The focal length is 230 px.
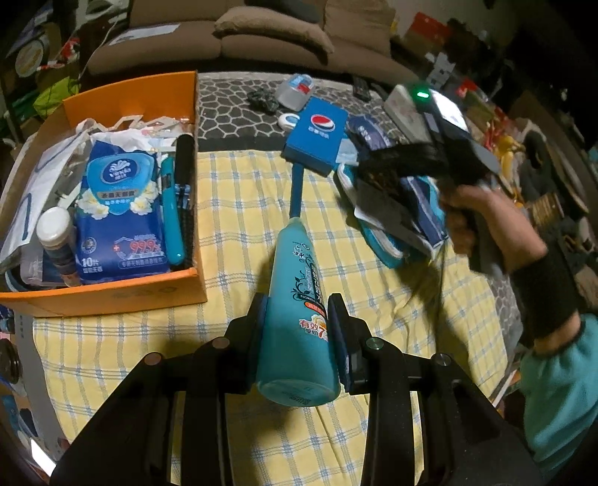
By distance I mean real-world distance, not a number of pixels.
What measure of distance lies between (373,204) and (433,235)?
0.127m

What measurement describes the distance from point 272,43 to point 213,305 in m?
1.025

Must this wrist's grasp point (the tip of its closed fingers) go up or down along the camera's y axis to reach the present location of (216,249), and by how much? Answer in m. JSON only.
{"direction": "up", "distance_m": 0.026}

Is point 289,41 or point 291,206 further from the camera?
point 289,41

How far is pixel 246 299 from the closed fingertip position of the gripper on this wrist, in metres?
0.106

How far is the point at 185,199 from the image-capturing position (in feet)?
0.627

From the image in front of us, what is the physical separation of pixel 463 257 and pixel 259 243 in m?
0.364

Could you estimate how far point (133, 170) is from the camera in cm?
16.7

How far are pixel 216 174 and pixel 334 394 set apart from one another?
0.926ft

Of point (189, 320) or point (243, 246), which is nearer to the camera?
point (189, 320)

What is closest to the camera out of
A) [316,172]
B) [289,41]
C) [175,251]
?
[175,251]

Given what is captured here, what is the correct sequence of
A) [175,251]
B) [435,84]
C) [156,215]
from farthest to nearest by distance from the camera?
[435,84], [156,215], [175,251]

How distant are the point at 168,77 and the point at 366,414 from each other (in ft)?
1.608

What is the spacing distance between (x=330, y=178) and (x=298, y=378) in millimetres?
308

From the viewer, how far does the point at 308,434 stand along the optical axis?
16.7cm

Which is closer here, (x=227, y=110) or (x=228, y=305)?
(x=228, y=305)

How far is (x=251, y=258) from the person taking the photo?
9.59 inches

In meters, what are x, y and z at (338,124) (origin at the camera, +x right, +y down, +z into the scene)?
(0.072, -0.201, 0.360)

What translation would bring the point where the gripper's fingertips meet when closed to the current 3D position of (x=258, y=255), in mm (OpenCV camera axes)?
(-42, -19, 116)

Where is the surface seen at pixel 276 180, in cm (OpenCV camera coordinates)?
(-2.8, -8.2, 30.3)

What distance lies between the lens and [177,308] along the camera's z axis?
19.4cm

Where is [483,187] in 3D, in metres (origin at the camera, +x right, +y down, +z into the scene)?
(0.172, -0.049, 0.158)

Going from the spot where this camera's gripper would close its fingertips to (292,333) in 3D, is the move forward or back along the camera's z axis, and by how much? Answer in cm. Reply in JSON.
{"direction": "back", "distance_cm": 4.2}

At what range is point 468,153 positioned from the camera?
15.1 cm

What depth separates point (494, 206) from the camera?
14.8cm

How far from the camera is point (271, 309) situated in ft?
0.348

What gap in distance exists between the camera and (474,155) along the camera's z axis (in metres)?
0.147
